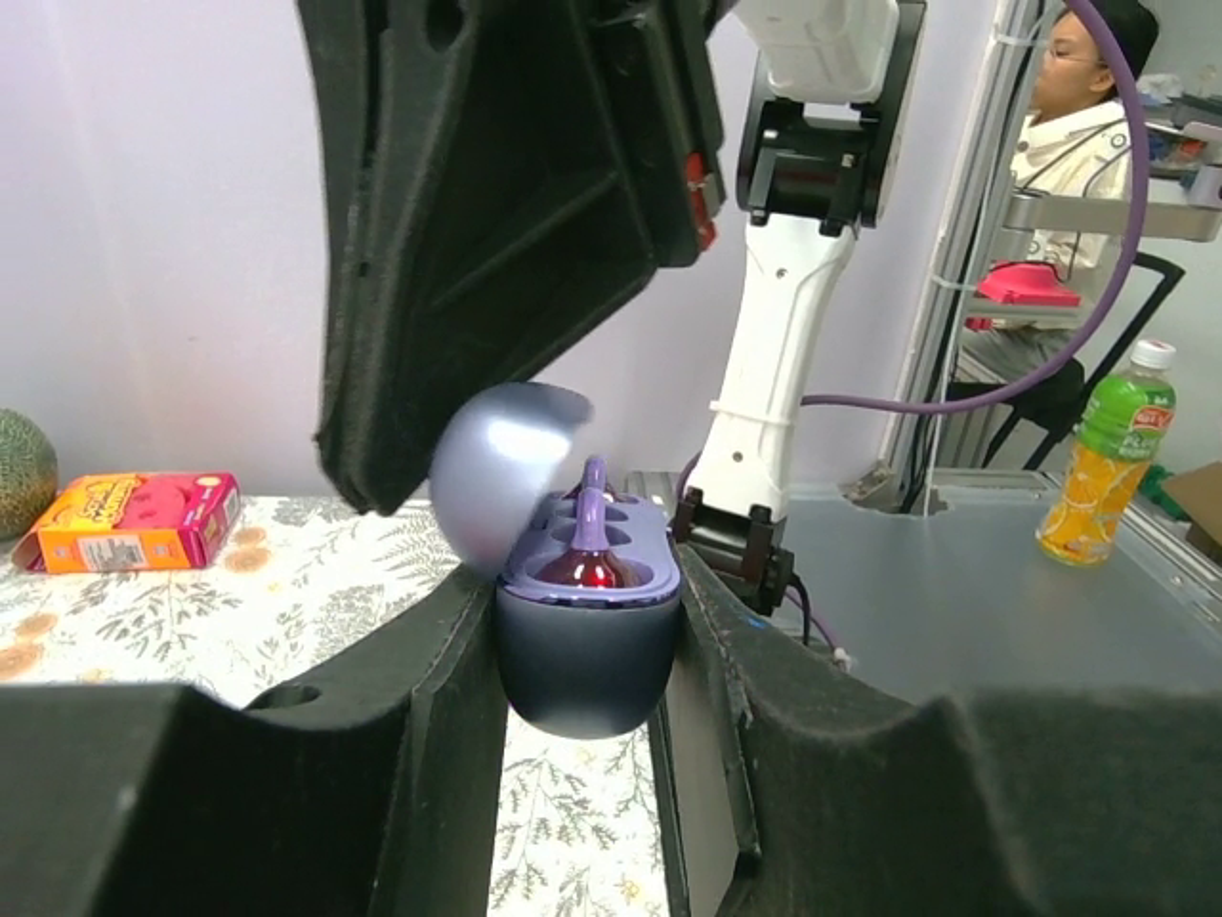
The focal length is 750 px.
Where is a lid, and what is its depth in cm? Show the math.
Location: (499, 457)
Edge pixels: (441, 437), (547, 493)
Size in the image = √((547 - 441)² + (493 - 437)²) = 120 px
Actual size ≈ 1.7 cm
Distance = focal length · actual size / size in the image = 750 · 1.7 / 120 = 10.6 cm
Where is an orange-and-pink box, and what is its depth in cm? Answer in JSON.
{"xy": [111, 524], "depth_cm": 63.8}
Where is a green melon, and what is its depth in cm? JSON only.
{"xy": [35, 491], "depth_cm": 65.9}
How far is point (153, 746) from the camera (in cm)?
3.4
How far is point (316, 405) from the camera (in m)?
0.77
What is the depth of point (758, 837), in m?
0.06
